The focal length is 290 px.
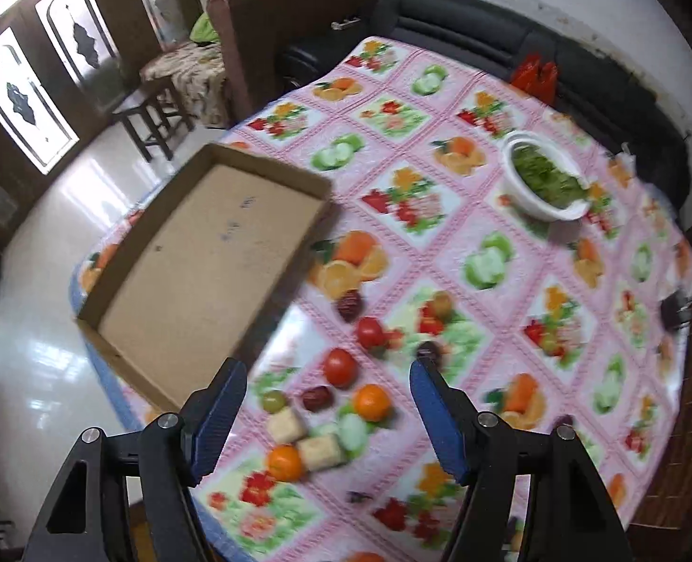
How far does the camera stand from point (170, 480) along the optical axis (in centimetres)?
4.6

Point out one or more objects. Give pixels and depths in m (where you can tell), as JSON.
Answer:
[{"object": "dark sofa", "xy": [484, 37]}, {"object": "tomato", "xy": [341, 366], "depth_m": 0.255}, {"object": "empty cardboard tray", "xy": [210, 259], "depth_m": 0.314}]

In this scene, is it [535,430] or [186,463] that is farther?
[535,430]

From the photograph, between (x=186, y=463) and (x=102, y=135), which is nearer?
(x=186, y=463)

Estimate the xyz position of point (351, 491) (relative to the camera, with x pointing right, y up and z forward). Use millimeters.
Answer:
(8, -200, 224)

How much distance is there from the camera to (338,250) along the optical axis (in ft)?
1.08

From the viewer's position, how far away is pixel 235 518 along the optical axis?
20.1cm

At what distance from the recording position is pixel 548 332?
284 mm

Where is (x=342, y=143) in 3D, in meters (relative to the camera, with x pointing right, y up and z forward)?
(-0.002, 0.203, 0.396)

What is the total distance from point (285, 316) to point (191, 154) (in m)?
1.75

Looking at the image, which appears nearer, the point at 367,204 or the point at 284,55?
the point at 367,204

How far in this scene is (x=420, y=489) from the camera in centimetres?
22.4

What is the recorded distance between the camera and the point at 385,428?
0.25 metres

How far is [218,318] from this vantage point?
0.29 metres

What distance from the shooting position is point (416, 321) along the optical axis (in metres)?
0.30

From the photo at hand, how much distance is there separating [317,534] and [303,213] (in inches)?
14.07

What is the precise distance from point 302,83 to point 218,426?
4.809 ft

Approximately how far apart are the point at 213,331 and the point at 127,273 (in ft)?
0.53
